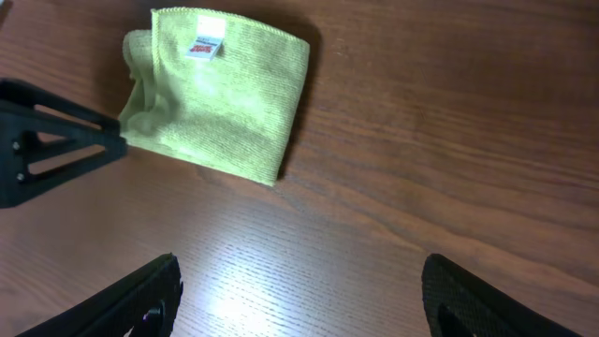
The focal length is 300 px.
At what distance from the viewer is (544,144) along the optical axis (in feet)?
0.72

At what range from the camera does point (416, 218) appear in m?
0.24

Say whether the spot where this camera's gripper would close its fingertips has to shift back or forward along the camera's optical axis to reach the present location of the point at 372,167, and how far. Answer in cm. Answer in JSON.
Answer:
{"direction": "forward", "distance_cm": 15.4}

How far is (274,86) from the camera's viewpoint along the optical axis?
0.24 meters

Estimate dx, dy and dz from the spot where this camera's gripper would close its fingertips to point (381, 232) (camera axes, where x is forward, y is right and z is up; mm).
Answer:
(150, 69, -18)

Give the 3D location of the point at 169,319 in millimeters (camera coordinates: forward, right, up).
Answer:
(89, -37, -45)

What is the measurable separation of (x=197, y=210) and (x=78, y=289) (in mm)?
164

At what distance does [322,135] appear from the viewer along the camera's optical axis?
0.26 m

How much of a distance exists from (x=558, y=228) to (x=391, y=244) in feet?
0.38

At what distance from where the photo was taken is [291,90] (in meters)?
0.24

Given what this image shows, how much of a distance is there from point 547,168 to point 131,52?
0.35 metres

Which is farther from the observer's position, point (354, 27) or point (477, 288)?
point (354, 27)

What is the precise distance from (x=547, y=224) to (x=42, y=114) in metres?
0.35

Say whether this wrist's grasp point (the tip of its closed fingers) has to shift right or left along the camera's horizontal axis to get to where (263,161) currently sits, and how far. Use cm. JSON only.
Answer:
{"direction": "left", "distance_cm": 2.7}

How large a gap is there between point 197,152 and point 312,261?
13.4cm

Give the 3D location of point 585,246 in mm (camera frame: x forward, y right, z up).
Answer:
(212, 203, -56)

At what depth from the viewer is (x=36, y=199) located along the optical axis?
13.15 inches

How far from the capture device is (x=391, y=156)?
9.68 inches

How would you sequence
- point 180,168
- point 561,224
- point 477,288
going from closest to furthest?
1. point 477,288
2. point 561,224
3. point 180,168

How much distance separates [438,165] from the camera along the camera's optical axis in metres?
0.24

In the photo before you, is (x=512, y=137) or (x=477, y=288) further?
(x=512, y=137)

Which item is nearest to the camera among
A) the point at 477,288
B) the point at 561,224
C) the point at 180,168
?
the point at 477,288

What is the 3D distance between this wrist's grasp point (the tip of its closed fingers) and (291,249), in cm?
17.1

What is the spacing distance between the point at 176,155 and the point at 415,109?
21.0 centimetres

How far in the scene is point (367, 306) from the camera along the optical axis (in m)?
0.24

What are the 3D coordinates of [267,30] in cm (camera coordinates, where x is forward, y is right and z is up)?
(23.2, -2.3, 10.5)
